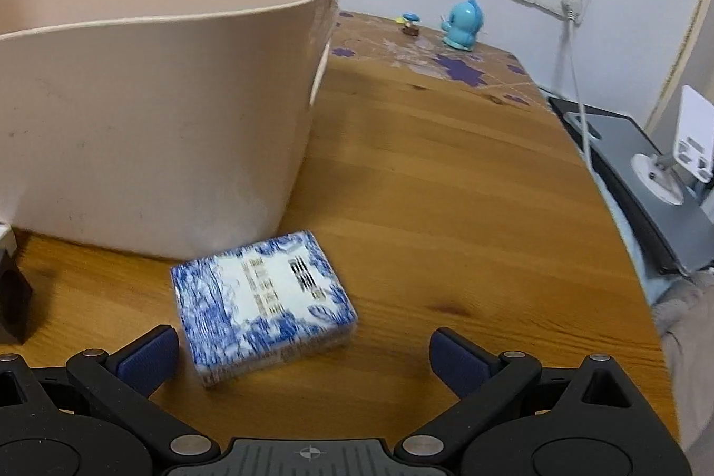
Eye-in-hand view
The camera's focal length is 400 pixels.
Please tell me the depth of the blue-and-white patterned packet as seen from the camera. Report lengths in centimeters. Use a full sentence. The camera is separated from the blue-and-white patterned packet by 14.4 centimetres.
Could you work out the distance between the blue-and-white patterned packet at (254, 306) and the small blue figurine at (465, 18)? Report lengths in centimeters. Use a full sentence. As the crow flies, the blue-and-white patterned packet at (254, 306) to the small blue figurine at (465, 18) is 45.2 centimetres.
The blue-and-white patterned packet less wide than 11 centimetres? Write 1 for yes and 0 for no. 1
Depth reading at the small blue figurine at (465, 18)? Report lengths in centimeters. Use a full sentence. The small blue figurine at (465, 18) lies at roughly 40.5 centimetres from the camera.
